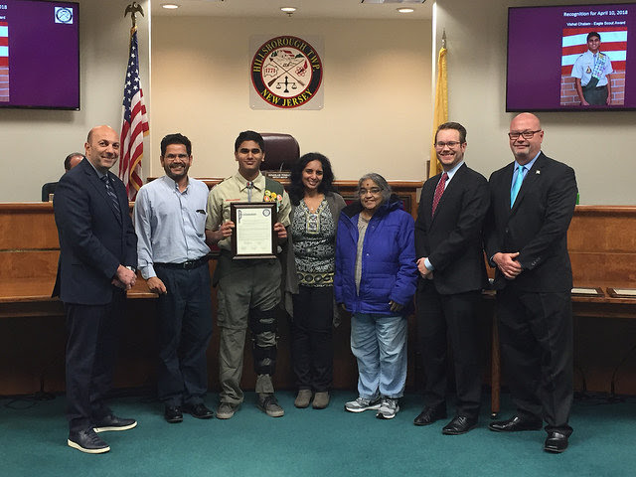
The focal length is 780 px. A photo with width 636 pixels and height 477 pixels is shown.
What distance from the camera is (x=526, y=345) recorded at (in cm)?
423

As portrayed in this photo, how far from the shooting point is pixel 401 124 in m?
9.21

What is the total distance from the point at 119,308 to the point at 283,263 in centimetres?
102

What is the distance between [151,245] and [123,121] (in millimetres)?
2717

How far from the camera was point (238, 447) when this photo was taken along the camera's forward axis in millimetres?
3961

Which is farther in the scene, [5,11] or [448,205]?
[5,11]

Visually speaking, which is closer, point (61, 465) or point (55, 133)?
point (61, 465)

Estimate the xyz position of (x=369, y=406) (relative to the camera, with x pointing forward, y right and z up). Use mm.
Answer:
(4629, 302, -994)

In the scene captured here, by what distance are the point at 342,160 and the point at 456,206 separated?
16.5 feet

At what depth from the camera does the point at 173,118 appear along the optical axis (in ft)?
29.5

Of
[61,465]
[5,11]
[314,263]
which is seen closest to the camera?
[61,465]

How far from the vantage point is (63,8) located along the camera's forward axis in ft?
21.1

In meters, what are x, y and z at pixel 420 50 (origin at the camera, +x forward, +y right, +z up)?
(9.19, 1.21, 2.21)

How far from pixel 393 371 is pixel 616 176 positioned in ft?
11.5

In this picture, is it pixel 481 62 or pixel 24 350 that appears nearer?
pixel 24 350

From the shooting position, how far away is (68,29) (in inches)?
255

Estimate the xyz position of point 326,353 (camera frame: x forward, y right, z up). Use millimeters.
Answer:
(4707, 51, -689)

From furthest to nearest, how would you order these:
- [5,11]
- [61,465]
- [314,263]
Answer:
[5,11] > [314,263] > [61,465]

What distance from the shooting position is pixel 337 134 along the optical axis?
9.16 meters

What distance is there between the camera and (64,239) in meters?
3.89

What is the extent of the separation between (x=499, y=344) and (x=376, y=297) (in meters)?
0.76

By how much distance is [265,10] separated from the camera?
28.1 ft

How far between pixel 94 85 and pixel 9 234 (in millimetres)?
2360
